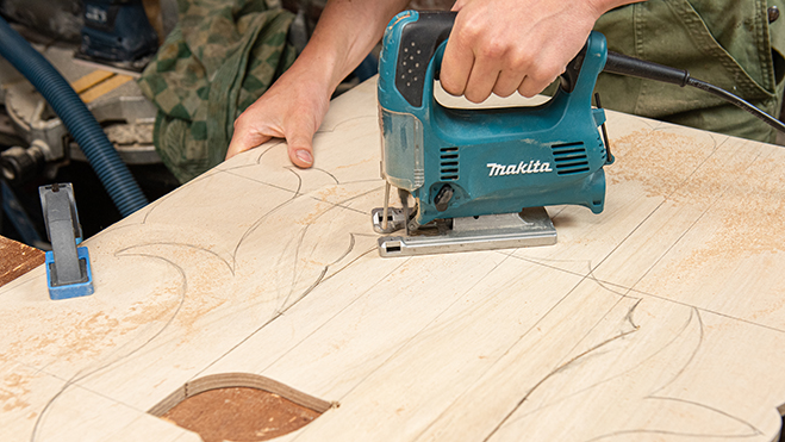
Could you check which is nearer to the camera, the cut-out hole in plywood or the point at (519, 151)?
the cut-out hole in plywood
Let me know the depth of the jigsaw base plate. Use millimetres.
1126 mm
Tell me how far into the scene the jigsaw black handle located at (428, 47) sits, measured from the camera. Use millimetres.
1034 mm
